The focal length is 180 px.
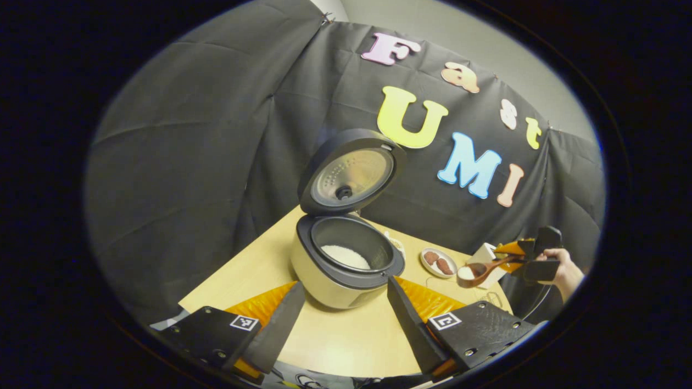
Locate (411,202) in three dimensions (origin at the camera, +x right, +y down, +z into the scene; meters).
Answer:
(0.356, 0.046, 0.903)

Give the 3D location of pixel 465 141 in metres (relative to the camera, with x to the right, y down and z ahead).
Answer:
(0.656, -0.335, 0.763)

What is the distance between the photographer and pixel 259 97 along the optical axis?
64.1 cm

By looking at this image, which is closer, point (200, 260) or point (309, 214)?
point (309, 214)

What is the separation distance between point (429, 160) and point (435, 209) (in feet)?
1.02

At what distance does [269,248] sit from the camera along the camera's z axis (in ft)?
1.51

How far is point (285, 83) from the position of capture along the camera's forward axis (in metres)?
0.72

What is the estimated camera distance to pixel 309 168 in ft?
1.09

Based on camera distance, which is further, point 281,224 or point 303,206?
point 281,224

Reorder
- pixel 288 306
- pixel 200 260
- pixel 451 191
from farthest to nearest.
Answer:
1. pixel 451 191
2. pixel 200 260
3. pixel 288 306

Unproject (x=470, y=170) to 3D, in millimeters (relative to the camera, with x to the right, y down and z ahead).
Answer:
(706, -158, 803)

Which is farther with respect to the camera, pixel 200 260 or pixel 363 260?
pixel 200 260

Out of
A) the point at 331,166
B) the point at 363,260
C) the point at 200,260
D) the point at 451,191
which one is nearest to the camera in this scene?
the point at 331,166

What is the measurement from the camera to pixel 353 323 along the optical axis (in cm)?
30.6

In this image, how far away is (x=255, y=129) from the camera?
2.364ft

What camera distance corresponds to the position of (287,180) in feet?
2.96

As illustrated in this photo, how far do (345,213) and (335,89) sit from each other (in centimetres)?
73.5

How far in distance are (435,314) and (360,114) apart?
35.51 inches

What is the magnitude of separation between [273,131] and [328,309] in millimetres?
892

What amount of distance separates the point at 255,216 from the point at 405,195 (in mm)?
881

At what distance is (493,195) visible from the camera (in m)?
0.81

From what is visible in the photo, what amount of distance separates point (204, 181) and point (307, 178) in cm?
56.2

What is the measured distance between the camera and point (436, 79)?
26.69 inches
